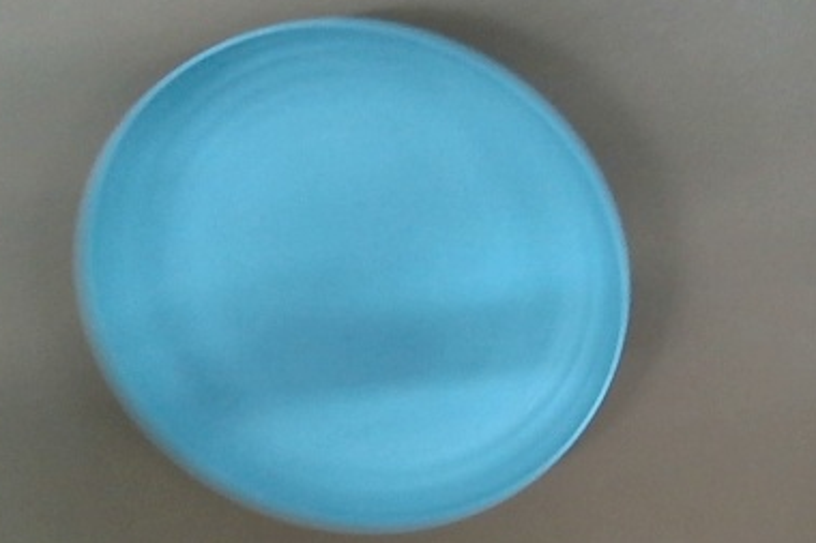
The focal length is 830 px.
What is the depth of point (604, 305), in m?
0.321
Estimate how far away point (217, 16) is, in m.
0.292
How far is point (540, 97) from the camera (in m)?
0.296
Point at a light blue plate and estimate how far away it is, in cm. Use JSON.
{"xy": [357, 282], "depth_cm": 32.8}
